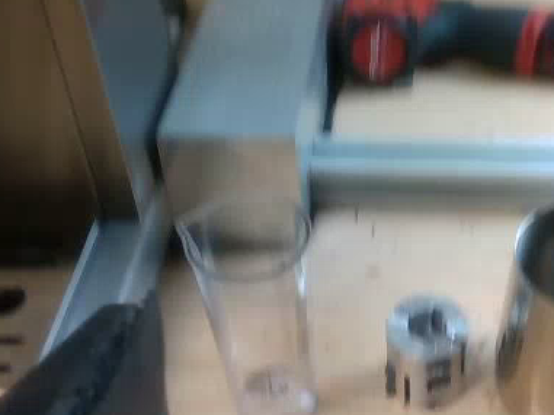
What distance is there between point x=372, y=163 and the steel mug at x=538, y=345 in centimeters? Leave out the unit. If something is missing from the image, reply 'not visible'.
Answer:
18.4
i need the depth for point x=109, y=369
Measure in centimeters. Leave out the unit.
Answer:
9.5
